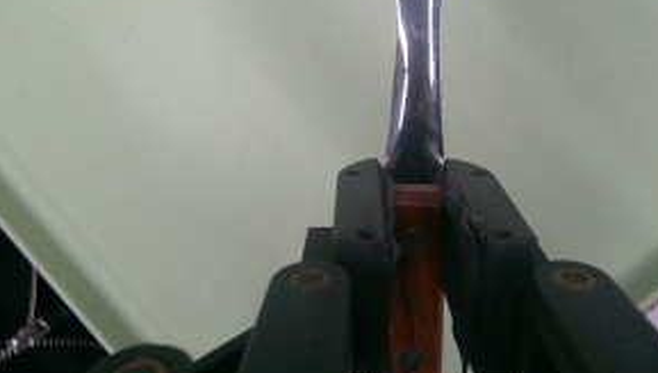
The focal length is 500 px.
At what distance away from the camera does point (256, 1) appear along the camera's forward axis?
19.1 cm

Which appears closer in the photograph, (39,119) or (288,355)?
(288,355)

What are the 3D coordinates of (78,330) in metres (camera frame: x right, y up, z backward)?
(-0.111, -0.064, -0.230)

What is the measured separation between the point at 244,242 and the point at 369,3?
10.4 centimetres

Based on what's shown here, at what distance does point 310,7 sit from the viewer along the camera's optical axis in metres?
0.187

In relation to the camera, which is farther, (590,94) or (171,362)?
(590,94)

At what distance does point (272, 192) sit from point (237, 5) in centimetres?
7.3

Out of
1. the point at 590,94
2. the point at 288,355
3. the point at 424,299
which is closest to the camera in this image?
the point at 288,355

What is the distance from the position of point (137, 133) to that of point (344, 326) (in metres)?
0.167

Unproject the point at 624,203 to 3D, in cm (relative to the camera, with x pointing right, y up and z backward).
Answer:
(10.7, -0.6, -17.0)

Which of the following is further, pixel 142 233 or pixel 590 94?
pixel 142 233

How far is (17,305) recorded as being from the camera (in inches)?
9.20

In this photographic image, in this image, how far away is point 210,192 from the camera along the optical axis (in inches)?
7.89

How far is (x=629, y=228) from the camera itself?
0.558ft

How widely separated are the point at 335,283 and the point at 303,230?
0.125 meters

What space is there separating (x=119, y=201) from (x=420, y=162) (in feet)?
0.490

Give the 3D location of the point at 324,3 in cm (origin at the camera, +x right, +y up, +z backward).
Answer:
(-0.2, 6.9, -18.6)

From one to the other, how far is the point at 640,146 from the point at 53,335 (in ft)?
0.838

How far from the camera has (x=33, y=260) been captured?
7.82 inches

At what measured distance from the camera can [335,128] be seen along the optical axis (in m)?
0.189

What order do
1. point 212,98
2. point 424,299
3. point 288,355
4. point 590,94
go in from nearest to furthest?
point 288,355 → point 424,299 → point 590,94 → point 212,98

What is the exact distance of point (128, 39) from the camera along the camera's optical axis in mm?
202

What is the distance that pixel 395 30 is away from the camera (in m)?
0.181
